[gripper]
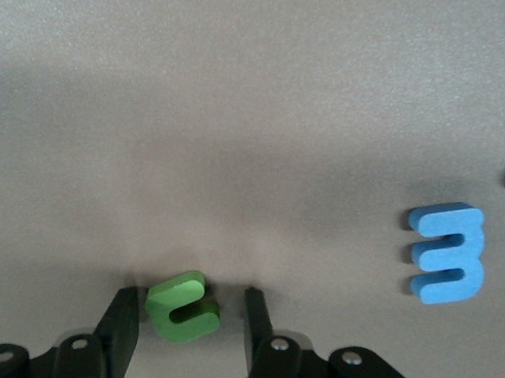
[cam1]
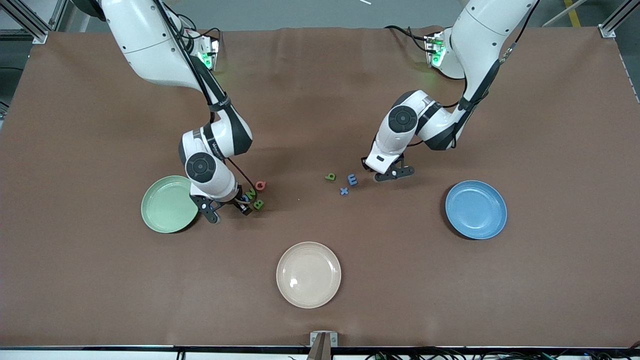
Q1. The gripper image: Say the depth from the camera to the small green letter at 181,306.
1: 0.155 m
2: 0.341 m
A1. 1: 0.155 m

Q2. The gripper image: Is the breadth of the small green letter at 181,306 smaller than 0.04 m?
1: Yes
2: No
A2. 1: Yes

